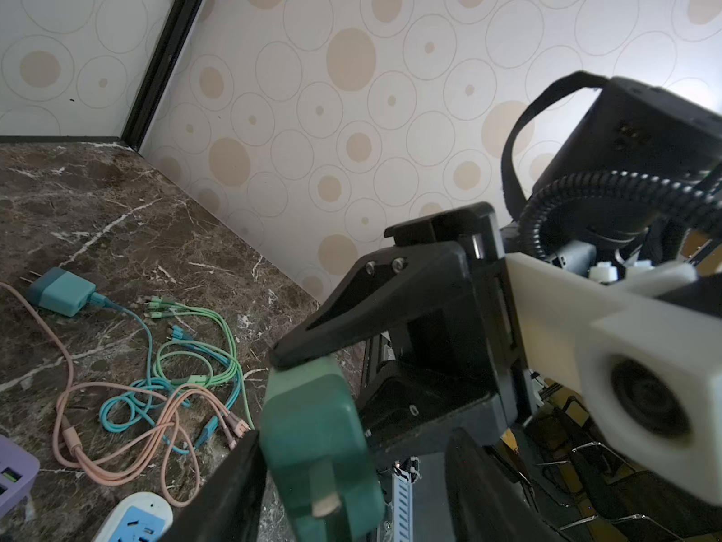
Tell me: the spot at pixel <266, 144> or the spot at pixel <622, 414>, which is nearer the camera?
the spot at pixel <622, 414>
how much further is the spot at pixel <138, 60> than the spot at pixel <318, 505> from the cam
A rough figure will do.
approx. 532 mm
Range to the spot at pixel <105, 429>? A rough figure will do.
approx. 304 mm
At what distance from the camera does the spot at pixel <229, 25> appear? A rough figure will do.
approx. 623 mm
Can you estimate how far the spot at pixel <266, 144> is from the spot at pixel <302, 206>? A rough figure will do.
approx. 154 mm
